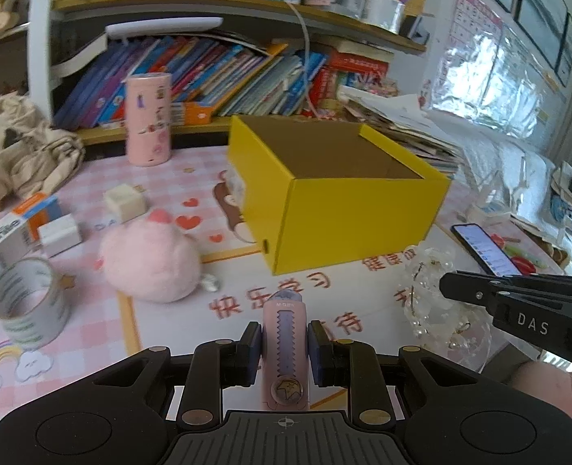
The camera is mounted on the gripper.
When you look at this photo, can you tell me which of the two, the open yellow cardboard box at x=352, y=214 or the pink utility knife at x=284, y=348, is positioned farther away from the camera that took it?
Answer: the open yellow cardboard box
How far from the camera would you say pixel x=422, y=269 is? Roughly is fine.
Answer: 211 mm
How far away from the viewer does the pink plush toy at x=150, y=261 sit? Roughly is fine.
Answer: 231 mm
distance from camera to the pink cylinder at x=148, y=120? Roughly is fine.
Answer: 455 mm
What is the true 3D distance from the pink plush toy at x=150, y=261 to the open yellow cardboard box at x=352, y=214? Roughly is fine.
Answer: 208 mm
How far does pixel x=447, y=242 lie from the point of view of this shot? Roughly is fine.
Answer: 466 mm
